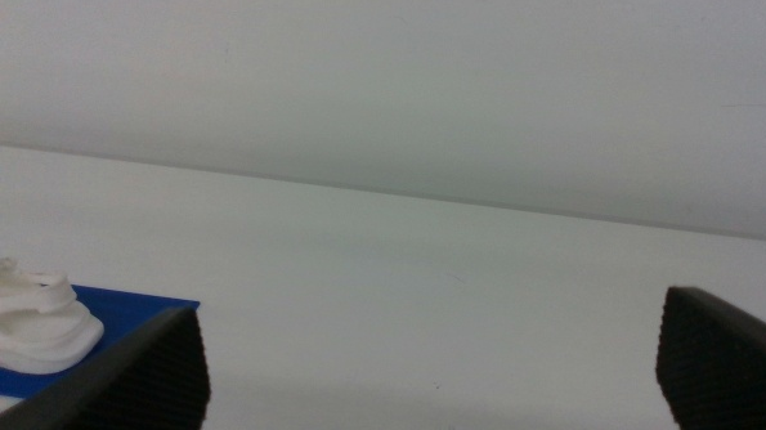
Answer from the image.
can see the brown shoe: no
